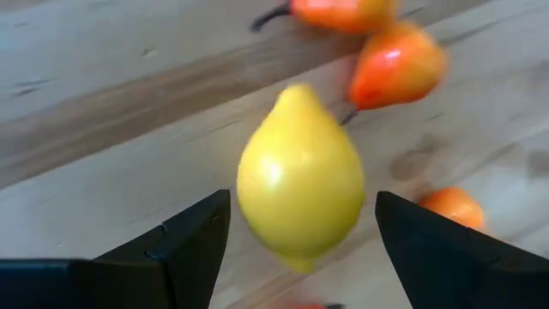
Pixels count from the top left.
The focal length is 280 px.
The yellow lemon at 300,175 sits 8 cm from the camera.
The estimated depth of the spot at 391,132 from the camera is 14 cm.
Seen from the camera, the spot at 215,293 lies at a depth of 13 cm.
